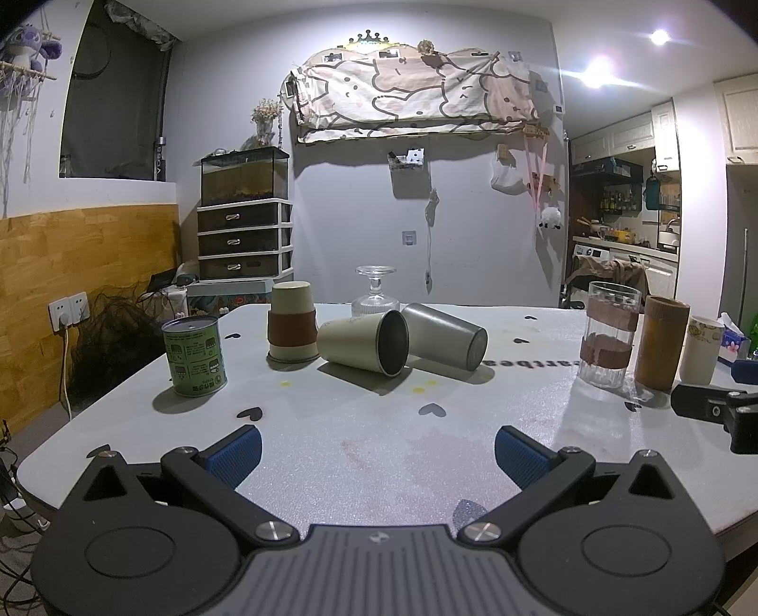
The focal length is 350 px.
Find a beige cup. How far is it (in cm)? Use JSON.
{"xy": [372, 343], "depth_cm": 40.3}
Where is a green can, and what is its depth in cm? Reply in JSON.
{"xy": [193, 343], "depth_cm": 36.3}
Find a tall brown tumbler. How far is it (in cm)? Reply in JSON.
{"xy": [664, 328], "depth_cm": 35.2}
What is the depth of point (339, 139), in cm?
116.3
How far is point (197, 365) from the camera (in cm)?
37.1
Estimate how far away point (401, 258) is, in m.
1.347
